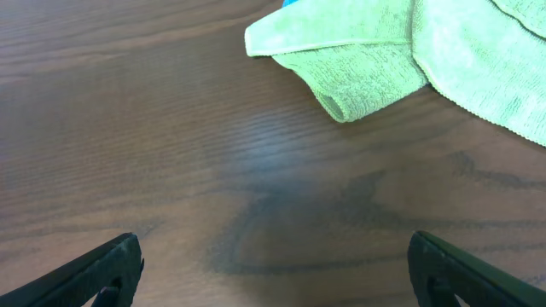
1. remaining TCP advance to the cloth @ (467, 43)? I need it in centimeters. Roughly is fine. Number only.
16
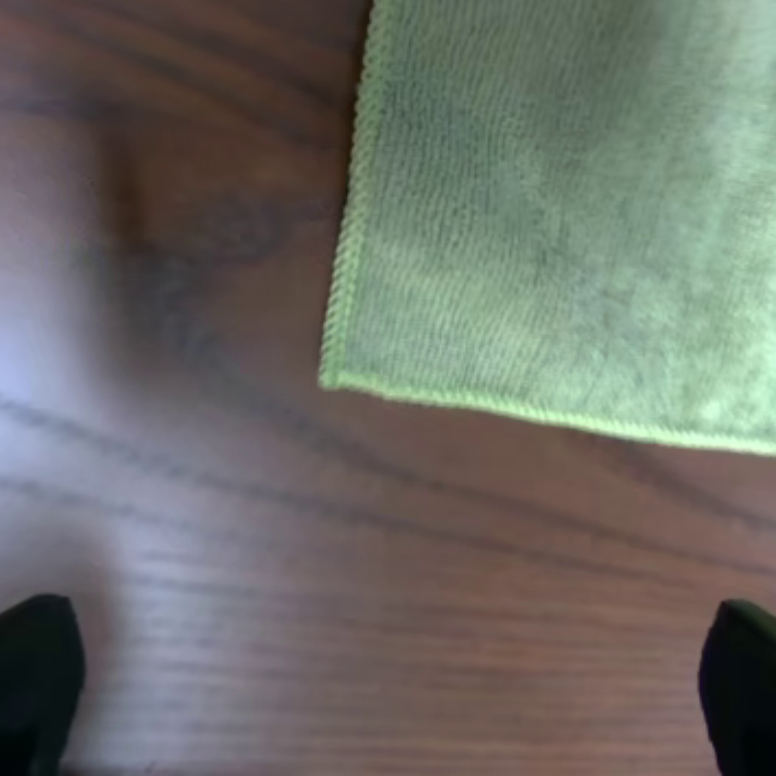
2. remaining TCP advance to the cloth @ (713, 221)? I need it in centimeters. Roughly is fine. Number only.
11
